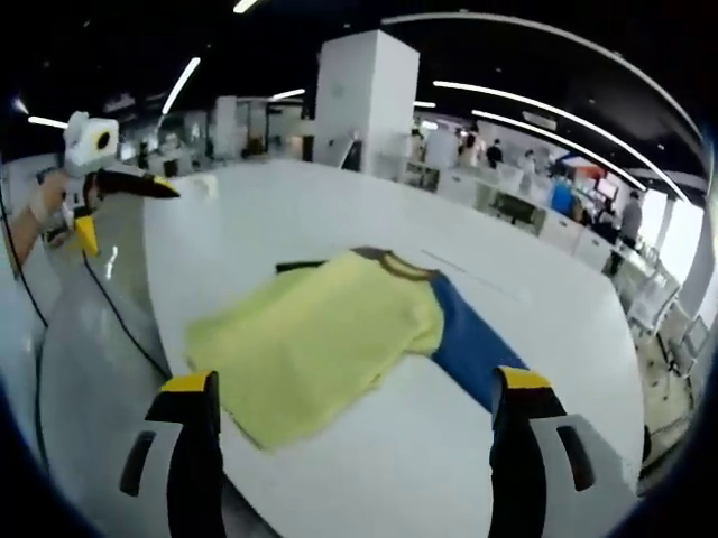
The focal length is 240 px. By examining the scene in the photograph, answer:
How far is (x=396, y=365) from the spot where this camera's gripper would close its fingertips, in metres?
0.19

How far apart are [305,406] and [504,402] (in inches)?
8.38

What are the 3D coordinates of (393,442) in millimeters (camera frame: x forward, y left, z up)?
(204, -41, -185)

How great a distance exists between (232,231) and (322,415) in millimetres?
542

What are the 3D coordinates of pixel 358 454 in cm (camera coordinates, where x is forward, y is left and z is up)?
(19.1, -0.3, -19.0)

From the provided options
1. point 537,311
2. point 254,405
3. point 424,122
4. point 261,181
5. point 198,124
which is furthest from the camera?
point 424,122

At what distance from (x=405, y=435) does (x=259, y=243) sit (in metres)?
0.50

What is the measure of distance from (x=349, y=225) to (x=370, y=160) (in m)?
2.53

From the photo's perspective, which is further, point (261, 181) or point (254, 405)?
point (261, 181)

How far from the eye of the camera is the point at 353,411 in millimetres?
235

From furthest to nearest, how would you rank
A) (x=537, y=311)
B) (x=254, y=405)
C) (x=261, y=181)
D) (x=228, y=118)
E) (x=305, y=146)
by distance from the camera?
(x=228, y=118)
(x=305, y=146)
(x=261, y=181)
(x=537, y=311)
(x=254, y=405)

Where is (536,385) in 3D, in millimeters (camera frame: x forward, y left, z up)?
(73, -80, -51)

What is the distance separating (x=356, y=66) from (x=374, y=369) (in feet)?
10.95

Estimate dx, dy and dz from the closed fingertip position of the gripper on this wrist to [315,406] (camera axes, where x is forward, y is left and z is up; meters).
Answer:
(0.098, 0.054, -0.093)

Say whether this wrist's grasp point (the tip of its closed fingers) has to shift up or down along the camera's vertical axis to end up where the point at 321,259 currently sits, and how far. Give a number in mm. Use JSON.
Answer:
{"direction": "up", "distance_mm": 77}

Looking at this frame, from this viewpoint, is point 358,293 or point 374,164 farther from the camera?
point 374,164

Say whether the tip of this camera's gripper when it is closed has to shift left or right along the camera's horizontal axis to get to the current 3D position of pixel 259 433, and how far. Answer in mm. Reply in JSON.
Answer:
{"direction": "left", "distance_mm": 111}

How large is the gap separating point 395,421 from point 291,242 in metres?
0.45

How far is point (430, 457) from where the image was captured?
0.19 meters

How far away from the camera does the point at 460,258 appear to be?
56.7cm

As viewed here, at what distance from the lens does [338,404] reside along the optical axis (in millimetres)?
230

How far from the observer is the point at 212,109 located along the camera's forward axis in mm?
4518

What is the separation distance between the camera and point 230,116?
16.537ft

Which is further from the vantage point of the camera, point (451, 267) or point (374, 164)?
point (374, 164)

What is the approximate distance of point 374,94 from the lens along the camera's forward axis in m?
2.34

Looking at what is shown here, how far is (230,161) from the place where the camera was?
5.75m

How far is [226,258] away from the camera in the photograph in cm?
47.1
